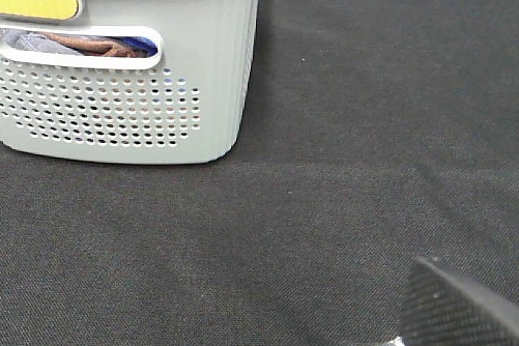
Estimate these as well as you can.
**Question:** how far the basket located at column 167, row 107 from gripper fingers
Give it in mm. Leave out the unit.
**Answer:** 296

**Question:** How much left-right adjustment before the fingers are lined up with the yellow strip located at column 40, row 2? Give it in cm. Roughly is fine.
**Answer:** left 10

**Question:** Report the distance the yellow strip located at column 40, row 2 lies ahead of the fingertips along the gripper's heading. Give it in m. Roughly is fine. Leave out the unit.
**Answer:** 0.24

